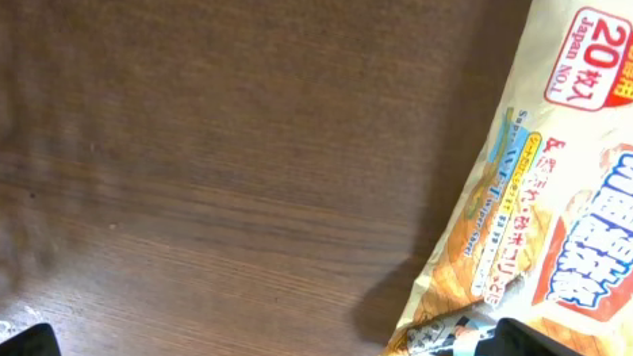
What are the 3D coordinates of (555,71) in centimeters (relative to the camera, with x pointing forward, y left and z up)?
(19.2, -9.9, 4.4)

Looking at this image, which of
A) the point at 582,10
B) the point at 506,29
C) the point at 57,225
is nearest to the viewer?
the point at 582,10

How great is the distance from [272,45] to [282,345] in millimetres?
169

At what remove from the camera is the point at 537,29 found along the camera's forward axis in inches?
7.81

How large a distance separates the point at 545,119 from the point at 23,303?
30.5 centimetres

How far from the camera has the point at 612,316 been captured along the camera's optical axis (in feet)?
0.687

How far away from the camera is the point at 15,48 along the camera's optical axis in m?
0.229

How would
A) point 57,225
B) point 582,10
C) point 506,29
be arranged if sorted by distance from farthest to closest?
point 57,225
point 506,29
point 582,10

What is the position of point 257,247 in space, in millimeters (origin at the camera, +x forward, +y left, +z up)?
(245, 34, -39)

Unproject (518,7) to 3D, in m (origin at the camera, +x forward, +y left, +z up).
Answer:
(0.219, -0.096, 0.081)

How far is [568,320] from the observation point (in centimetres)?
21.3

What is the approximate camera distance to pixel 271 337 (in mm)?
255

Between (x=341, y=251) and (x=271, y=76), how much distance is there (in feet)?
0.332

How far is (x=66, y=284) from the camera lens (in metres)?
0.254

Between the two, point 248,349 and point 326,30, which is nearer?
point 326,30

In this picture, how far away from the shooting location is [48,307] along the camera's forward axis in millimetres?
257

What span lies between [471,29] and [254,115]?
0.377 feet

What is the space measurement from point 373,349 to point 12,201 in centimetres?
23.0

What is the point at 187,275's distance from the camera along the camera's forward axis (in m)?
0.250

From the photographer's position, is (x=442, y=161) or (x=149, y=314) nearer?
(x=442, y=161)

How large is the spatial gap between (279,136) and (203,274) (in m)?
0.092

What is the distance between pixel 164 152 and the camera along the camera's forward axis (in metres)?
0.237

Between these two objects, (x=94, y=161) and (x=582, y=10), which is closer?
(x=582, y=10)
